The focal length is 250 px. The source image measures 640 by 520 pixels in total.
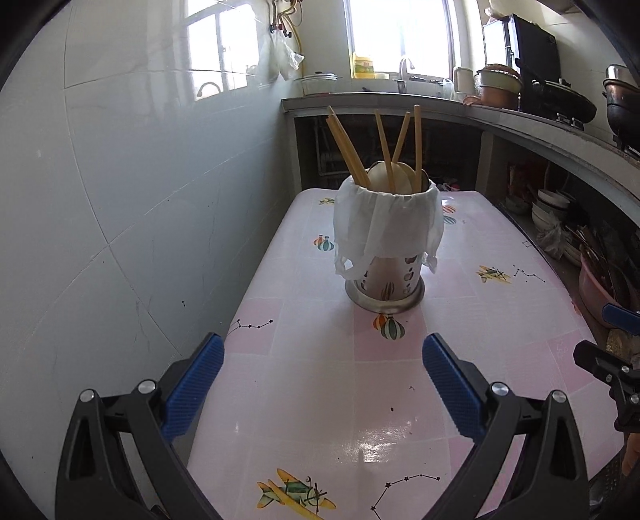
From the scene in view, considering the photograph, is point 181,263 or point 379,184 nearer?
point 379,184

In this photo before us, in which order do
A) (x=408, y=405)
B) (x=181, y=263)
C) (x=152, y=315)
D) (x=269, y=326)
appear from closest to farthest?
(x=408, y=405), (x=269, y=326), (x=152, y=315), (x=181, y=263)

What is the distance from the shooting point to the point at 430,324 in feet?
0.97

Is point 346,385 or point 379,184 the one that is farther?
point 379,184

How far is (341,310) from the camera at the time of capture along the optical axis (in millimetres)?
333

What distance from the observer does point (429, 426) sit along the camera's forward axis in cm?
19.4

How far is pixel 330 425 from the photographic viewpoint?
0.688ft

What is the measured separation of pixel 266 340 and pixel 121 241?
1.062 feet

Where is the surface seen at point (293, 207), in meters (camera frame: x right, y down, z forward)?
(-0.068, -0.161, 0.617)

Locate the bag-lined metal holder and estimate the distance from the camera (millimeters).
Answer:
(386, 280), 301 millimeters

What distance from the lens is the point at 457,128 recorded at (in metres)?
1.16

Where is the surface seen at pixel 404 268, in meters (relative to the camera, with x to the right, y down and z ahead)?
(0.102, -0.002, 0.285)

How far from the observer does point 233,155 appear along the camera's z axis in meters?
0.69

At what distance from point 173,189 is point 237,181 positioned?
0.30m

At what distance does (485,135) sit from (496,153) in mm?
104

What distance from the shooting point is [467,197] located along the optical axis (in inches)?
23.95

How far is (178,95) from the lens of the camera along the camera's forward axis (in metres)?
0.39

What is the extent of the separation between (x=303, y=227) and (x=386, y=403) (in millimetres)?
388
